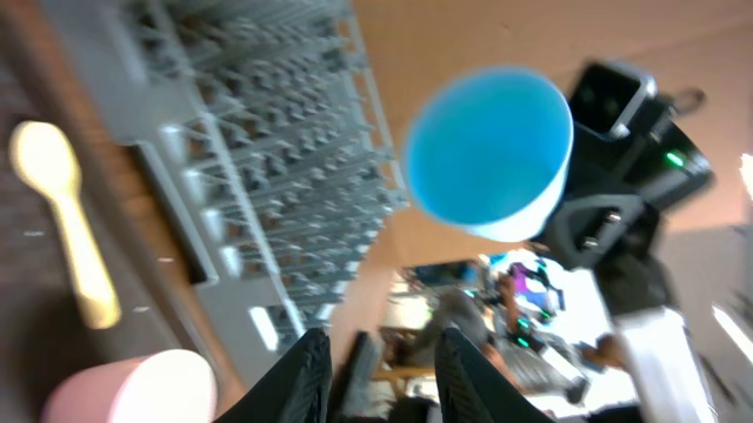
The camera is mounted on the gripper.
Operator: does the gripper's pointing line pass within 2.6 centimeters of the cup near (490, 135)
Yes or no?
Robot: no
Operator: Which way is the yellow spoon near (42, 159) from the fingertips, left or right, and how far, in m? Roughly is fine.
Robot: 0.24 meters left
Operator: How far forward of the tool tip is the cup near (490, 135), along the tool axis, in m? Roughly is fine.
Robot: ~0.13 meters
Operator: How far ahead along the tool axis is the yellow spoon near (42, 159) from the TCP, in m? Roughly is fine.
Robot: ~0.19 meters
